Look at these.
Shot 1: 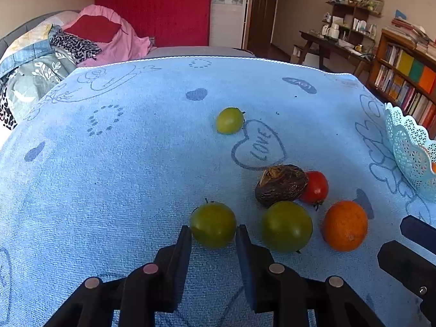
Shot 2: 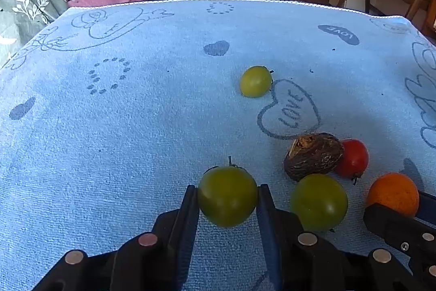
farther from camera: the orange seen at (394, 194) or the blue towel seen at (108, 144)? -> blue towel
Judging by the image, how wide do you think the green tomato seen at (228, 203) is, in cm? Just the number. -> 2.9
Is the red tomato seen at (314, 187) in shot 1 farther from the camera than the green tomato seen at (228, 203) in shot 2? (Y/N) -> Y.
